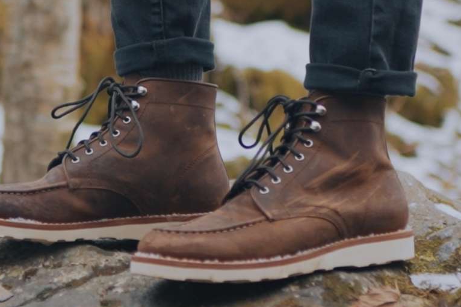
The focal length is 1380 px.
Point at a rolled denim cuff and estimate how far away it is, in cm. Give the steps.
Pixel: (360, 80)
Edge pixels: (306, 76), (414, 84)
Size in the image = √((414 - 306)² + (84 - 76)²) = 108 px
Physical size ≈ 11.4 cm
Depth = focal length × physical size / size in the image = 1380 × 11.4 / 108 = 145.7 cm
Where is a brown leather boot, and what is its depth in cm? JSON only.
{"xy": [114, 170], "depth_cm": 152.3}
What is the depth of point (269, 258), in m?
1.41
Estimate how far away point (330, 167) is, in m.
1.47
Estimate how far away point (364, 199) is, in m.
1.47
